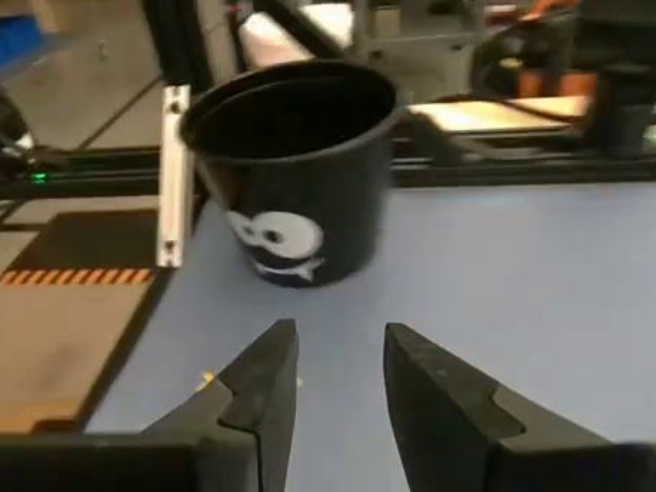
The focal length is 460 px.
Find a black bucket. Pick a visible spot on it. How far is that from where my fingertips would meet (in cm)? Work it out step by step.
Where the fingertips would meet: pixel (346, 339), depth ≈ 10.9 cm
Black bucket: pixel (297, 169), depth ≈ 25.9 cm
Forward = object depth - fingertip depth = 25.9 - 10.9 = 15.0 cm
Right of the fingertips ≈ -1.3 cm
Down from the fingertips ≈ -6.9 cm
Straight-line distance = √(forward² + right² + down²) = √(15.0² + (-1.3)² + (-6.9)²) = 16.6 cm
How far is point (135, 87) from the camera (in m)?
3.312
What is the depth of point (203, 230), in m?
0.406
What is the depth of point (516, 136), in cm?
42.9
